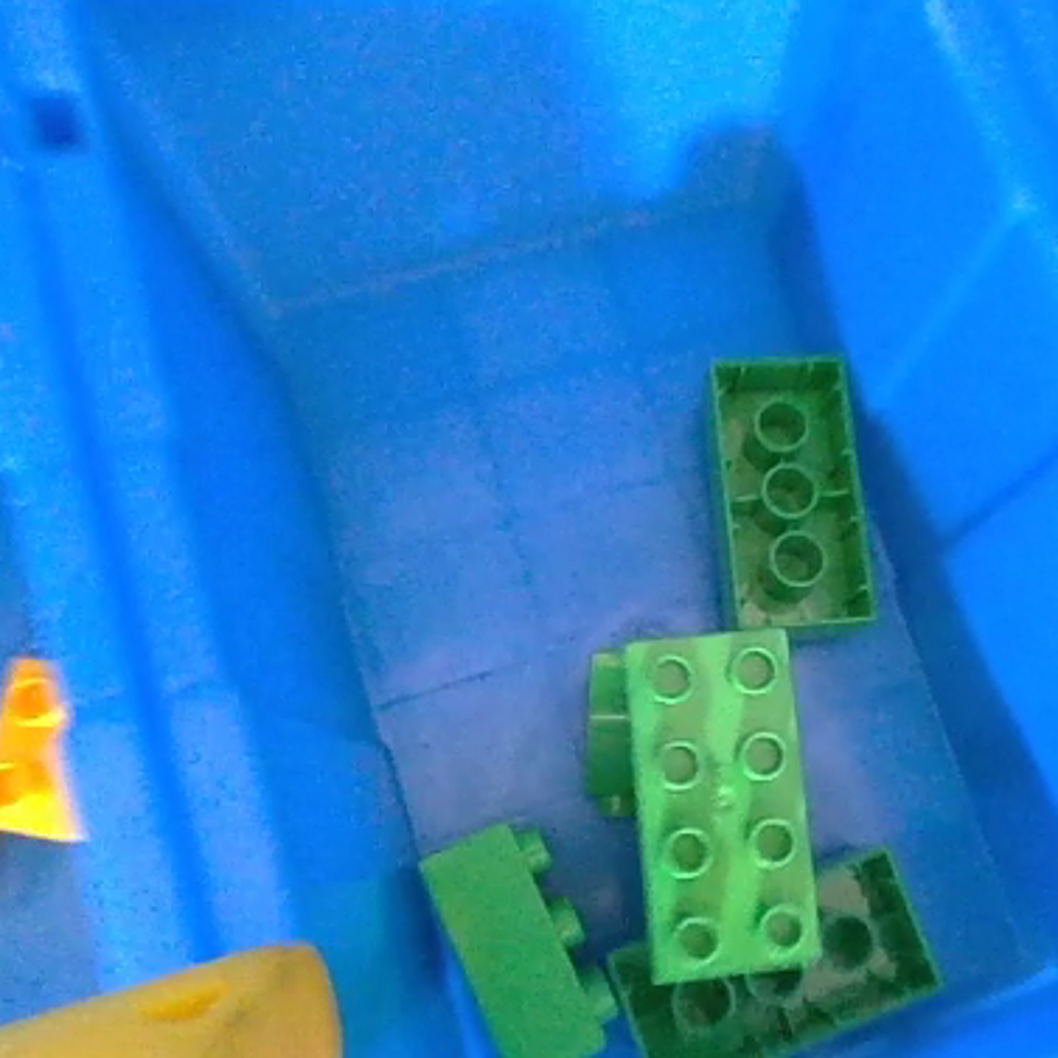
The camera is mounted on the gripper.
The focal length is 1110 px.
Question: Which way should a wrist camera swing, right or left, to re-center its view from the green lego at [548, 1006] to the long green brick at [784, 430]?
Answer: Right

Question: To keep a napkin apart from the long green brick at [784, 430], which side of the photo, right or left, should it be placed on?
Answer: Left

